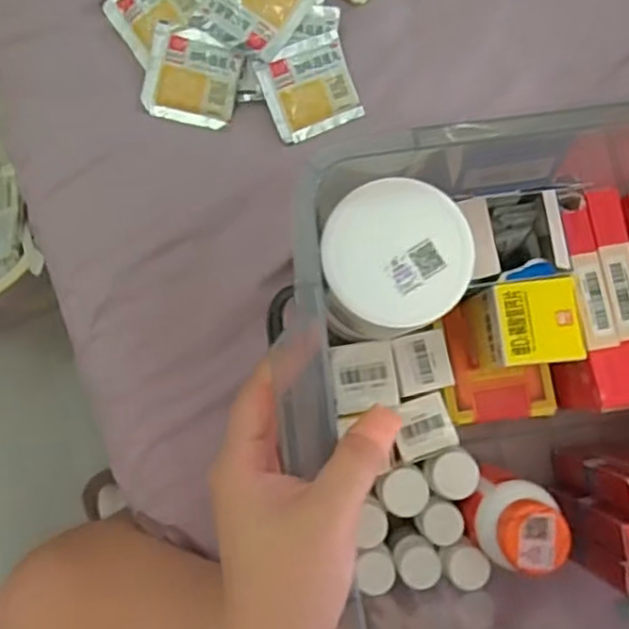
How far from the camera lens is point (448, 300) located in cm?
34.8

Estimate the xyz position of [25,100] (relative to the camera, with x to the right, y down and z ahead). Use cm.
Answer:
(-21.1, -15.6, 49.4)

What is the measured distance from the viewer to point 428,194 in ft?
1.149

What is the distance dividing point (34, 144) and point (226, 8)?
0.170 metres

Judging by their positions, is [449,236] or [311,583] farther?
[449,236]

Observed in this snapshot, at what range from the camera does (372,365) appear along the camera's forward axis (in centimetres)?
43.4

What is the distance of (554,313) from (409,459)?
126 millimetres

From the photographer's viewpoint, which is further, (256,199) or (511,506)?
(256,199)

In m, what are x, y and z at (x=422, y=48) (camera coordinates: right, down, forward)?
(0.082, -0.204, 0.519)

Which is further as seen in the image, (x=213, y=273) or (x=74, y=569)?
(x=213, y=273)

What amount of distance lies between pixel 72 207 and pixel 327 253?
231mm

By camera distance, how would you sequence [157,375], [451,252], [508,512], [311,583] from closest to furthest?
[311,583] < [451,252] < [508,512] < [157,375]

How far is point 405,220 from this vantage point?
1.149ft

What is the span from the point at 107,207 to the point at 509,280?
0.279 meters

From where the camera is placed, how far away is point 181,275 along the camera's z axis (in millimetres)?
489

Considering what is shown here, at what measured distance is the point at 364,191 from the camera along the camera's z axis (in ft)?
1.150

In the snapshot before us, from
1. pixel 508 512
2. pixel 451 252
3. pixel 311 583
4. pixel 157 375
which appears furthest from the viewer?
pixel 157 375

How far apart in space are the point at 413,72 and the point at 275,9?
11.4 centimetres

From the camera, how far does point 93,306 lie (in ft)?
1.567

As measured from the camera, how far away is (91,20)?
0.497 metres

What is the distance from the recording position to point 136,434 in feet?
1.561

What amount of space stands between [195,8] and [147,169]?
12.1 centimetres

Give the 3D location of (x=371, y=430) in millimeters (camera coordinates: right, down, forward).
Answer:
(24, 50, 305)
